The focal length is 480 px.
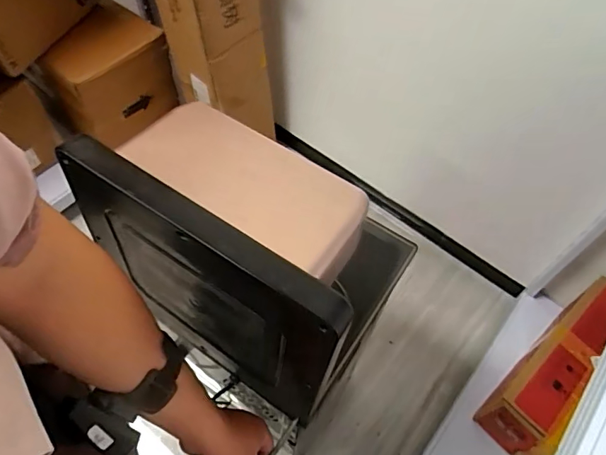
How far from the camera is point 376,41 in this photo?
1.327m

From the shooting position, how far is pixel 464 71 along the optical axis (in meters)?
1.263

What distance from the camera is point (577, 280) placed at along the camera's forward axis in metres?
1.332

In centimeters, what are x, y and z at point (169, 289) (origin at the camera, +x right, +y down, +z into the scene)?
(-15.1, 7.0, 53.6)

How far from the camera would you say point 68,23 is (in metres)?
1.452

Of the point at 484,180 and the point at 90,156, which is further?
the point at 484,180

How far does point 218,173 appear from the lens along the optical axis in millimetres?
448

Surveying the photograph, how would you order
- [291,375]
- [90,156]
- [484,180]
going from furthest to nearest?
[484,180], [291,375], [90,156]

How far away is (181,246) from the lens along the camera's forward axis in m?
0.434

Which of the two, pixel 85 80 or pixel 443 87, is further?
pixel 85 80

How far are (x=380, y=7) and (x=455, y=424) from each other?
1.116 m

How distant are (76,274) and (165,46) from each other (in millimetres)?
1277

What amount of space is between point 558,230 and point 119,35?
1431 mm

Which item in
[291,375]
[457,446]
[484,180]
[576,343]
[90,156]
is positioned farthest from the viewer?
[484,180]

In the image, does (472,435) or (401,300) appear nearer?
(472,435)

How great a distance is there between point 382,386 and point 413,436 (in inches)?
6.30

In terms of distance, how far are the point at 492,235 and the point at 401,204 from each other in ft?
1.007

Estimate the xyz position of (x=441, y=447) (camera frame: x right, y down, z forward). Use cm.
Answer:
(36.4, 57.8, 125.0)

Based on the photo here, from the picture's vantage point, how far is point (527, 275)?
1457 millimetres

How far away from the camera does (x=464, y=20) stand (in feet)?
3.635

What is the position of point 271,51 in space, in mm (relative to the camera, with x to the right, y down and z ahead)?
(-98, -555, 1497)

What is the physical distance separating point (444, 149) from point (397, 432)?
85.2 cm

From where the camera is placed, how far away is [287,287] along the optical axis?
38.3 centimetres
